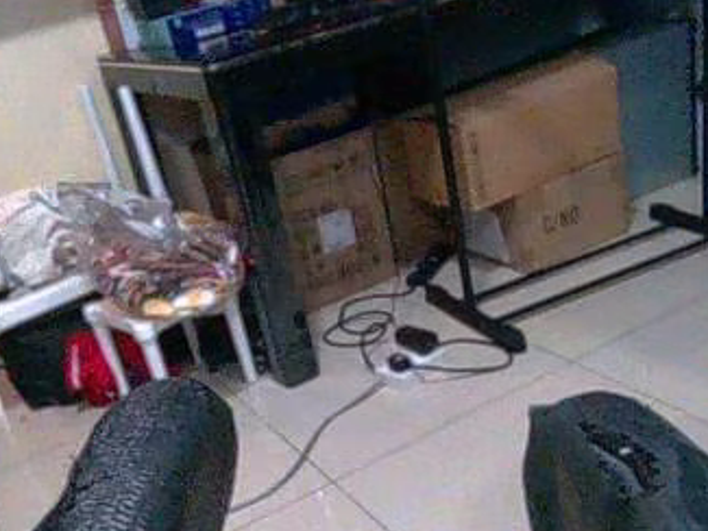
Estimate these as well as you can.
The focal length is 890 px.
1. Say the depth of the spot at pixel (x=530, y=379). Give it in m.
It's roughly 1.725 meters from the lens.
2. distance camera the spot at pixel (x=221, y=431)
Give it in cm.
About 10.5 centimeters from the camera.
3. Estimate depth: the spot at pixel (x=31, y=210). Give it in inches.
Depth: 77.7 inches.
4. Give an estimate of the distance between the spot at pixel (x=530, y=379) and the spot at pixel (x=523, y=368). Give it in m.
roughly 0.044 meters
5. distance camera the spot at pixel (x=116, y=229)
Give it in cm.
Approximately 166.2 centimeters.
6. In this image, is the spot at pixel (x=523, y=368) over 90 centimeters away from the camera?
Yep.
